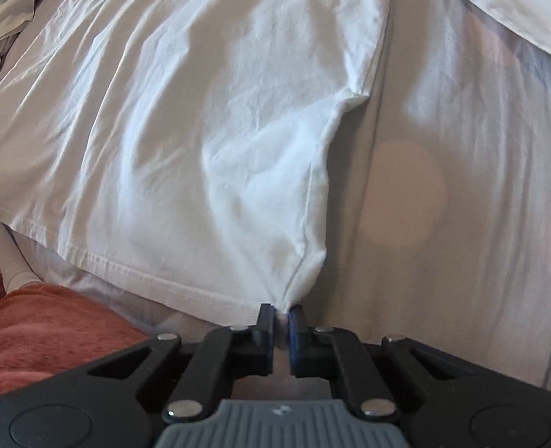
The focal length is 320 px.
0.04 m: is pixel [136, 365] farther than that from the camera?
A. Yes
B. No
A
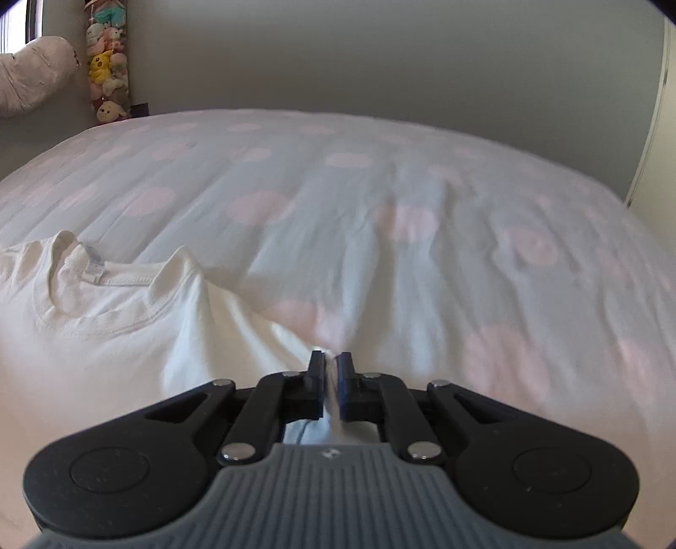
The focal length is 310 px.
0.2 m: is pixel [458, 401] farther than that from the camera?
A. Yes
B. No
B
